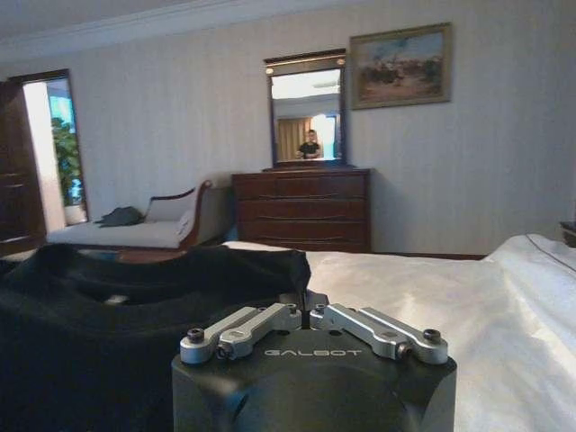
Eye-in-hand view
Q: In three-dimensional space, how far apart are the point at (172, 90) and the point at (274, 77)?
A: 3.6 ft.
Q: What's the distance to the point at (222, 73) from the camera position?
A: 11.2 ft.
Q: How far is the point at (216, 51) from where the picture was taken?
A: 11.1 ft.
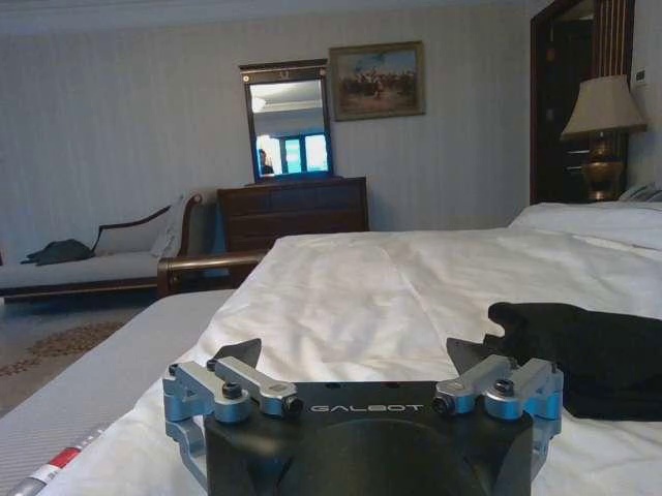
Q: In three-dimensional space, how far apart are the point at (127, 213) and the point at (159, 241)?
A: 2.4 ft.
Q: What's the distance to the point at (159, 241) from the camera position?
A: 10.4 ft.
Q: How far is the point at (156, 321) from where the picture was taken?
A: 4.5 ft.
